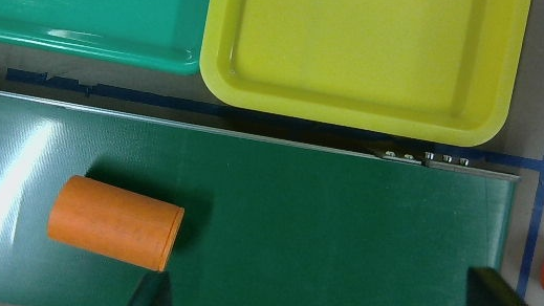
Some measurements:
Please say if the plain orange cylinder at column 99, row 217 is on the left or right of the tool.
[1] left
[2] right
1
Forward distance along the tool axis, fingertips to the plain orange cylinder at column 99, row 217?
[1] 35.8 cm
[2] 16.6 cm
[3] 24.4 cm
2
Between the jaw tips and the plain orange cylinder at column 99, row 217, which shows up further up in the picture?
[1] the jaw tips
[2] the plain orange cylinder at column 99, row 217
2
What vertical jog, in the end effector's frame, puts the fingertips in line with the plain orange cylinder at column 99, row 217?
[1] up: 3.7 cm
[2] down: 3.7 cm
2
